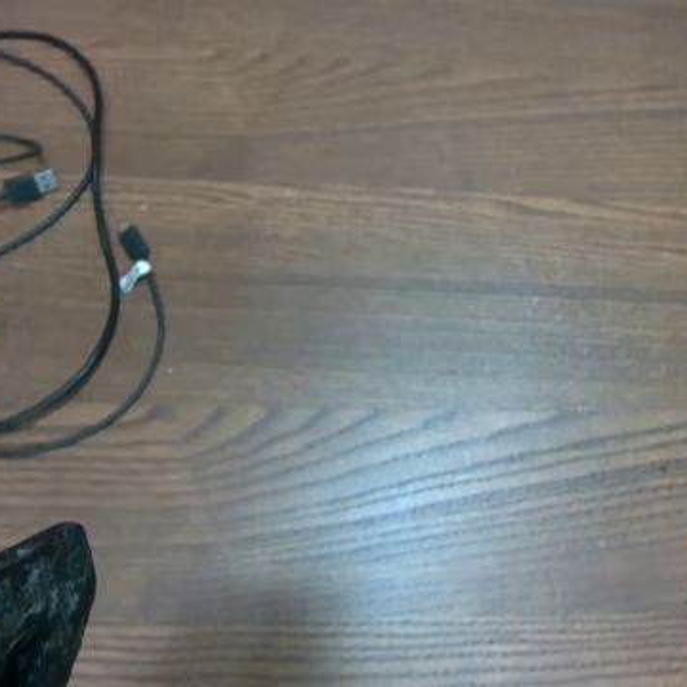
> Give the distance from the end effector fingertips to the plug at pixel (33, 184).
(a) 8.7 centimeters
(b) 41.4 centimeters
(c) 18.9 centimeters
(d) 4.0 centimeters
b
